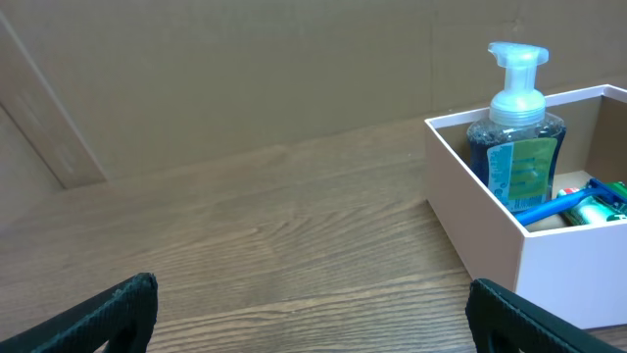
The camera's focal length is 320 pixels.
What is the distance between the camera and the brown cardboard wall near (245, 68)?
Around 54.7 centimeters.
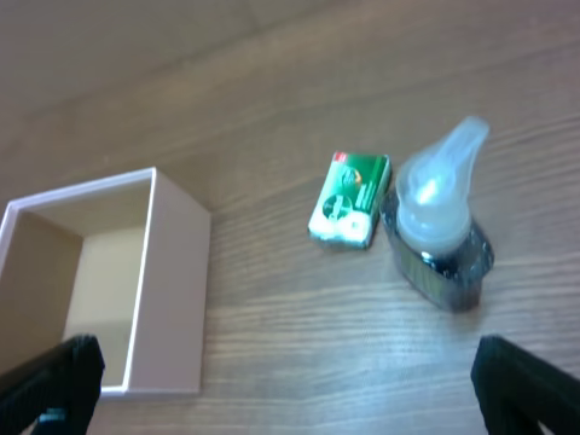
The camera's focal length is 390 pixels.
What is the distance between the camera and pixel (220, 63)?
Around 54.2 centimeters.
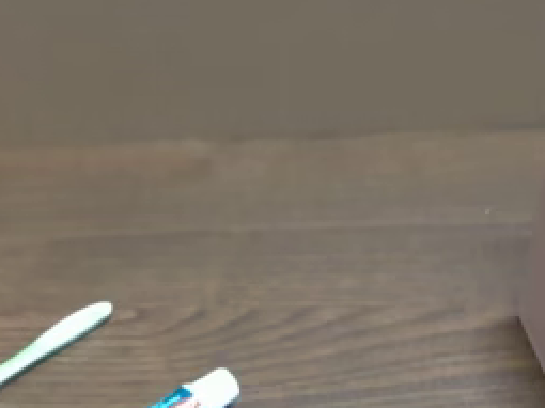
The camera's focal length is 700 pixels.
What is the distance between the camera and pixel (48, 385)?
Around 34.5 centimeters.
